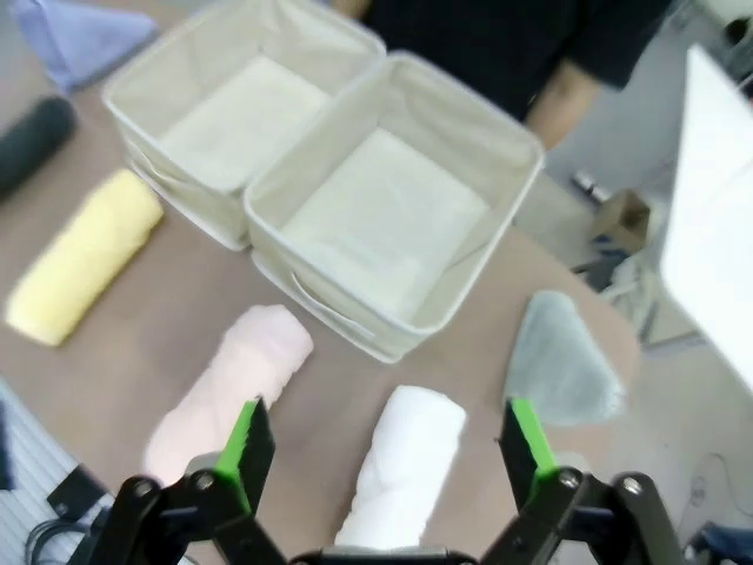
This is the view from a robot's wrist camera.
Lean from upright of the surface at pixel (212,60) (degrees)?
3 degrees
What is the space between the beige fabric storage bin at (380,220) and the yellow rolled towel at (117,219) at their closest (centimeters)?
11.7 cm
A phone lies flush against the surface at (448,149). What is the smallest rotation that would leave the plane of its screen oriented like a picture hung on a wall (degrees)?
3 degrees
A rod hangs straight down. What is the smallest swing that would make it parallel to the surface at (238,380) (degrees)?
86 degrees
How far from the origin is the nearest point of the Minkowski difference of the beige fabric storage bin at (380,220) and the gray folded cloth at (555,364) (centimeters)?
11.0 cm
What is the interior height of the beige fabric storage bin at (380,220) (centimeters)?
13.9 cm
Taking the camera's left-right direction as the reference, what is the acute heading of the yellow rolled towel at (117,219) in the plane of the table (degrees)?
55 degrees
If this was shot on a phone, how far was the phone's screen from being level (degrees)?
22 degrees
